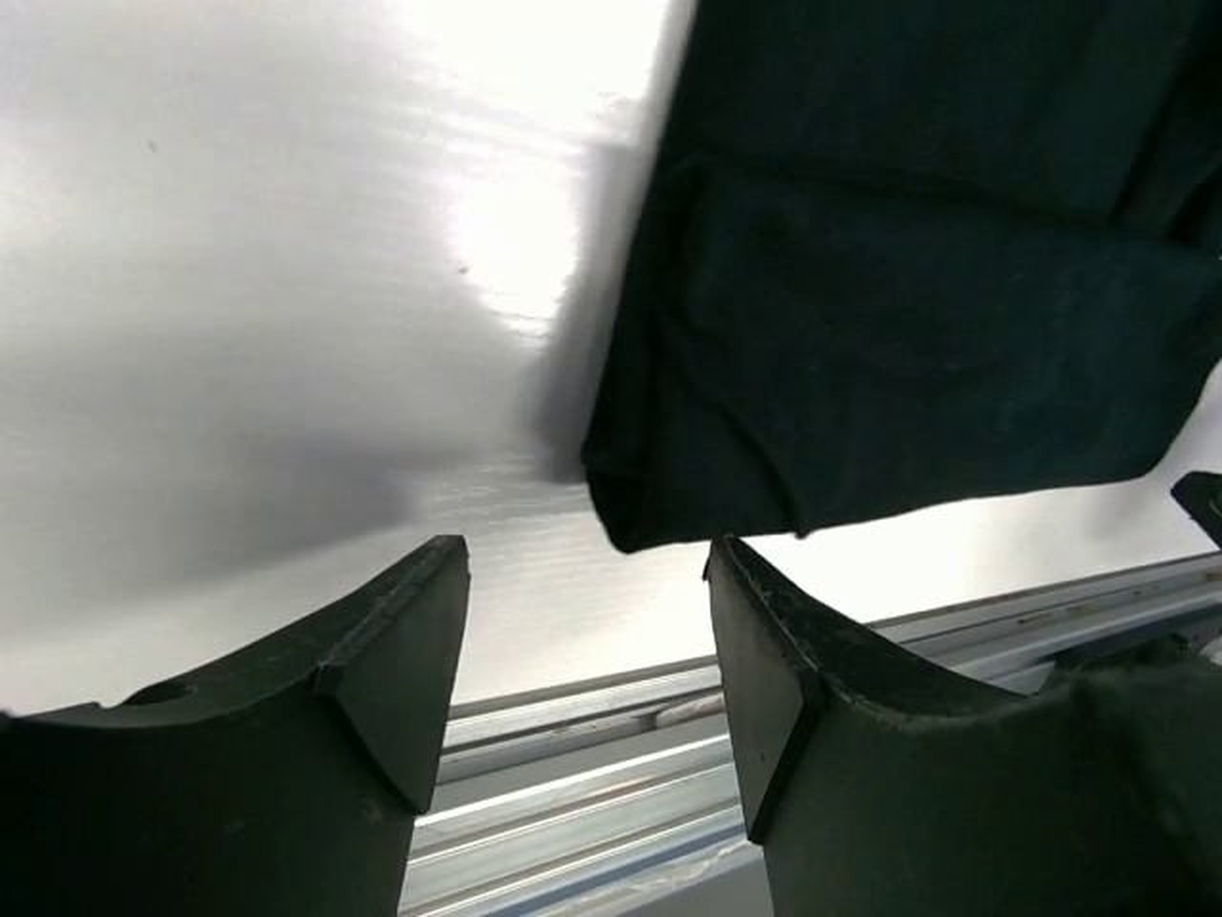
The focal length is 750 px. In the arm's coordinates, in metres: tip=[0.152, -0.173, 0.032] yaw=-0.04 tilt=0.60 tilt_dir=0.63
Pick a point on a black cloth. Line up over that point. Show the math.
Black cloth: at (923, 277)
Spot straight below the gripper: (534, 488)
Error right in the picture ~ 0.091 m
Error up in the picture ~ 0.041 m
Picture right, in the arm's axes = (cos(yaw), sin(yaw)) = (cos(-0.04), sin(-0.04)) = (0.999, -0.040)
Picture up, in the arm's axes = (-sin(yaw), cos(yaw)) = (0.040, 0.999)
Move = error right * picture right + error up * picture up = 0.091 * (0.999, -0.040) + 0.041 * (0.040, 0.999) = (0.093, 0.037) m
Target = tip + move = (0.152, -0.173) + (0.093, 0.037) = (0.245, -0.136) m
Distance to move = sqrt(0.093**2 + 0.037**2) = 0.100 m
Already lined up (within 0.02 m)? 0.100 >= 0.02, so no
